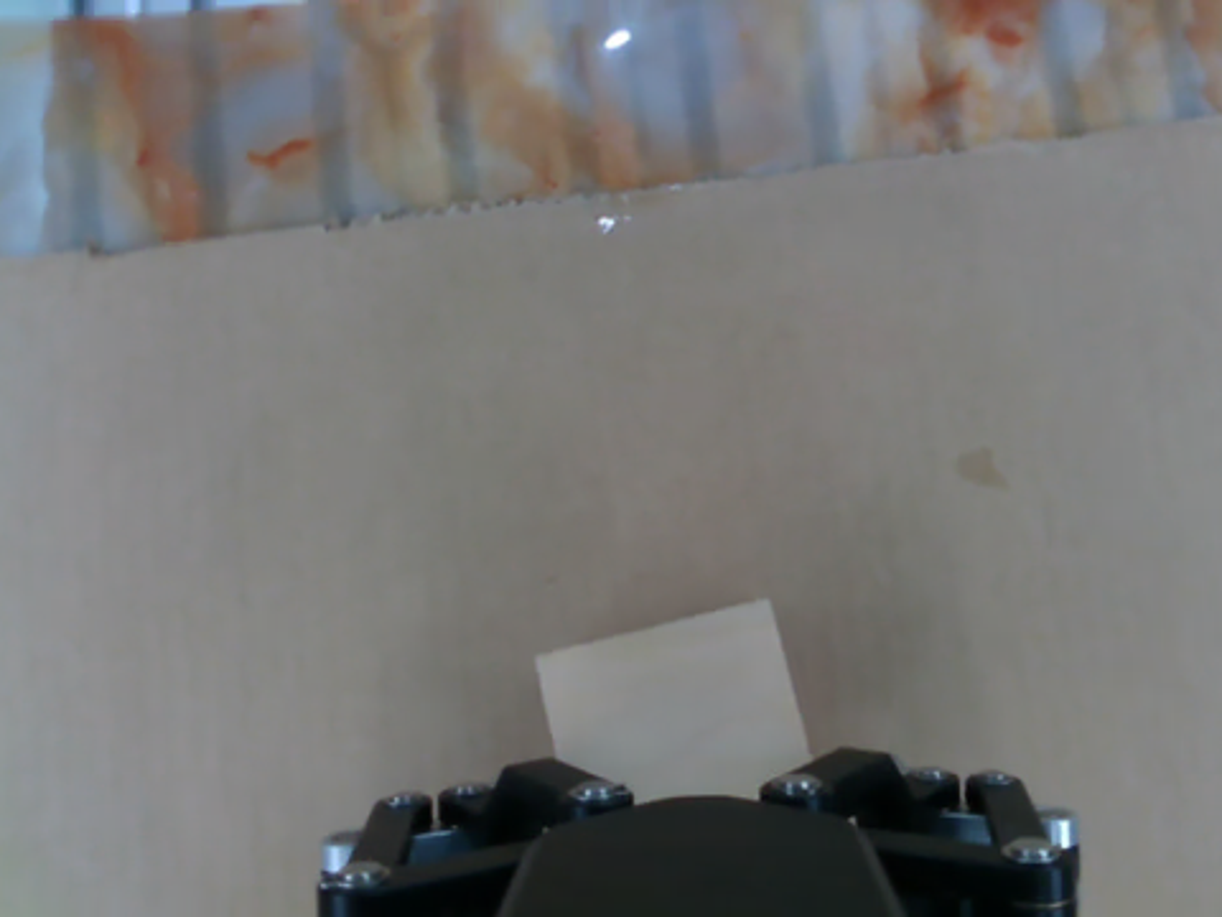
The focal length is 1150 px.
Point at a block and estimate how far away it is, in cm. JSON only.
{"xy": [668, 699], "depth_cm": 28.4}
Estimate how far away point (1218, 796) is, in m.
0.340
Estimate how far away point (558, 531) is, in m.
0.350
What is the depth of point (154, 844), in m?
0.334
